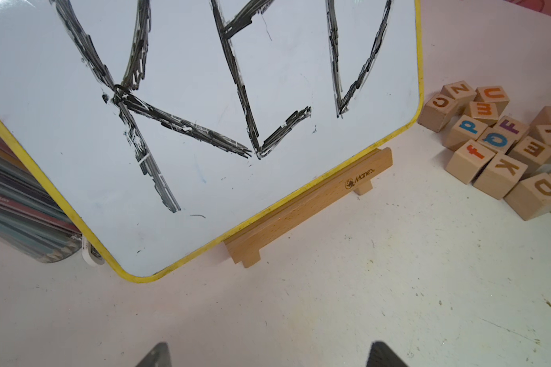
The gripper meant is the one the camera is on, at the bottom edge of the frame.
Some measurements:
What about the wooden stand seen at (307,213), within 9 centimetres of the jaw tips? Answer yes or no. no
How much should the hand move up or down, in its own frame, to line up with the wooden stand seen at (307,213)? 3.2 centimetres down
